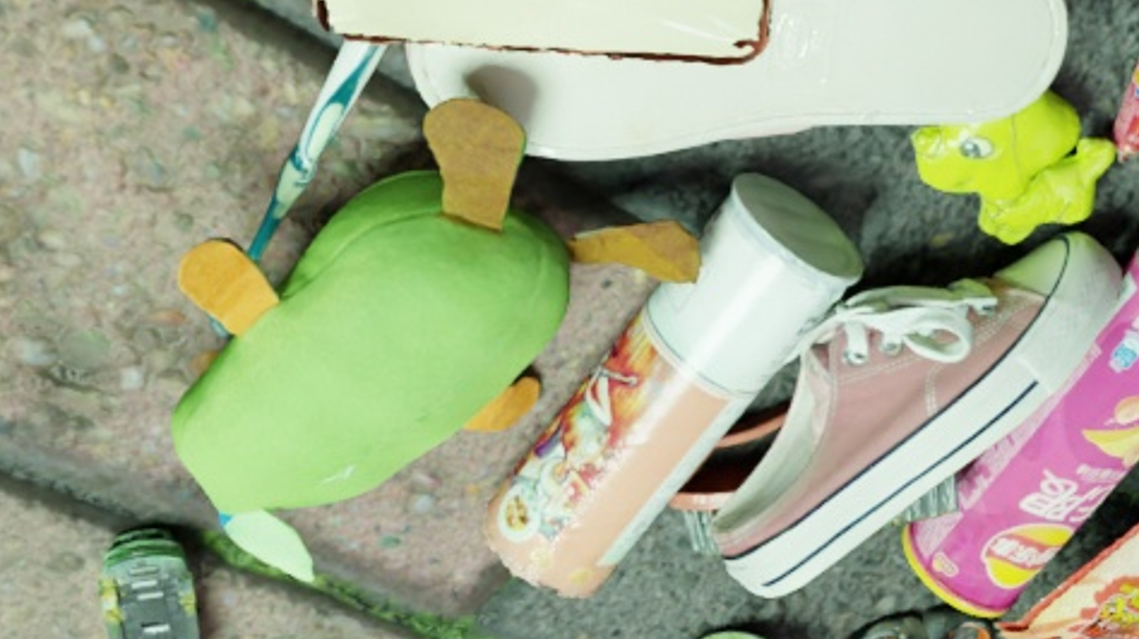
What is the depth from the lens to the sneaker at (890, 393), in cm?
103.5
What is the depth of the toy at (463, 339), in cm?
94.2
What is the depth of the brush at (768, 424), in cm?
109.6
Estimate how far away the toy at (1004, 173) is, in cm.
102.7
